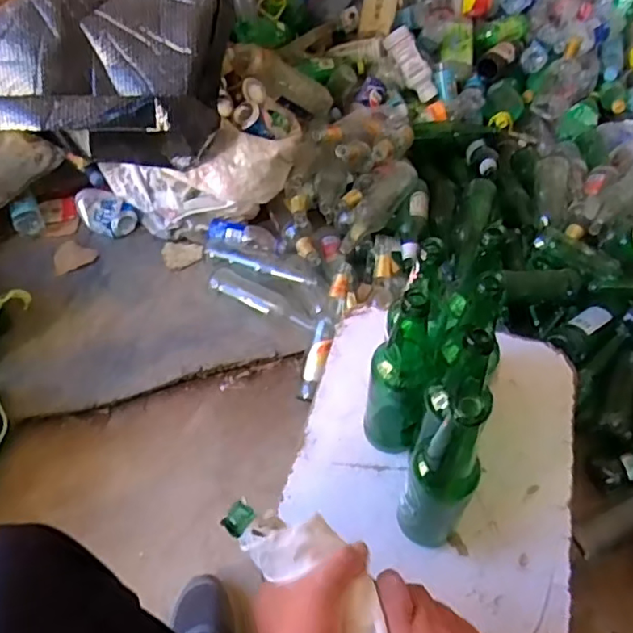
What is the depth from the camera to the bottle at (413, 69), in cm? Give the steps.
Opposite edges: (393, 30), (430, 101)
Physical size parallel to the image plane: about 19.9 cm
Apparent size = sqrt((430 - 393)^2 + (101 - 30)^2) = 80 px
Focal length: about 580 px
Depth = focal length * physical size / apparent size = 580 * 19.9 / 80 = 144.3 cm
